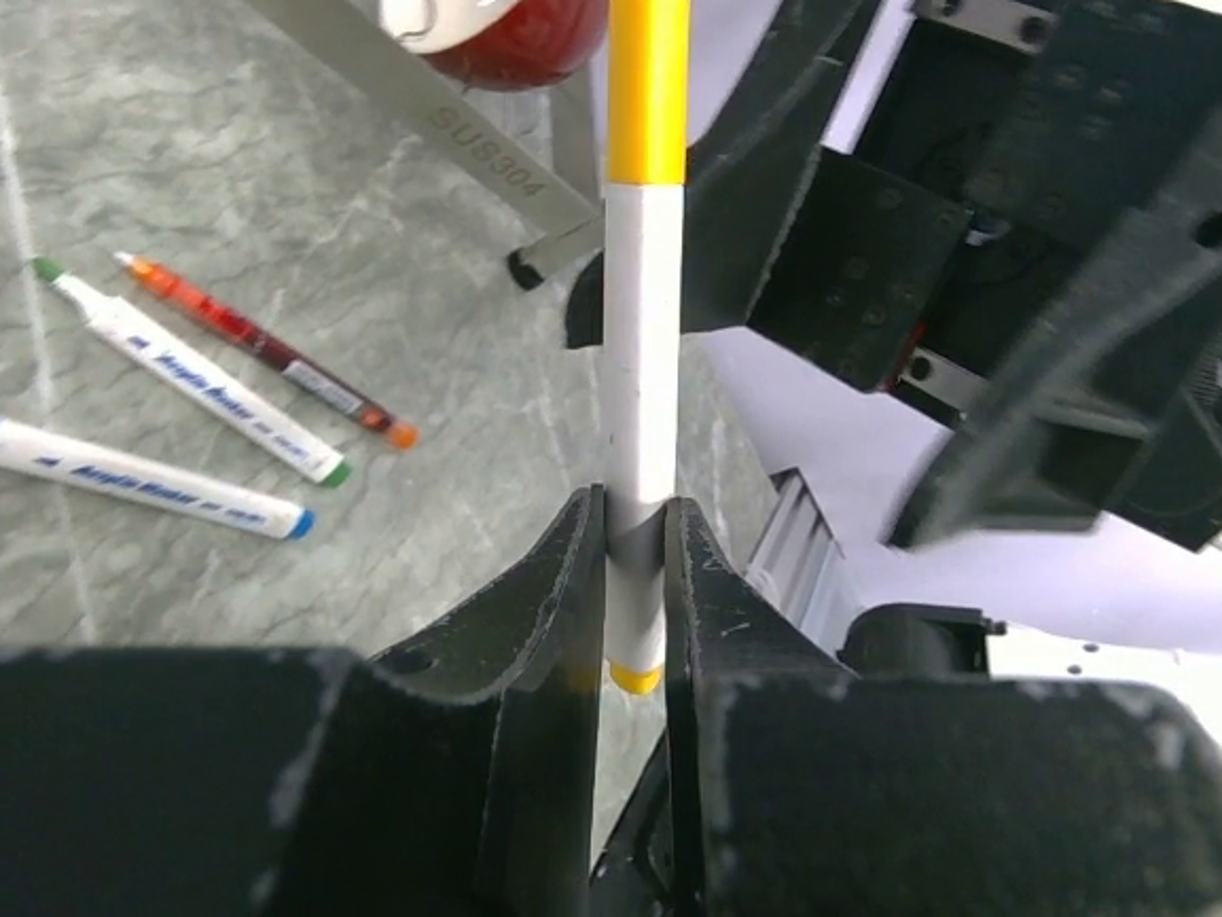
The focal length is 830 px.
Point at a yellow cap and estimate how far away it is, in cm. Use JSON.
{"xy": [649, 79], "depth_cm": 12.3}
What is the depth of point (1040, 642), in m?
0.38
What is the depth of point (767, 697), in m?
0.03
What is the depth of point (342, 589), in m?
0.29
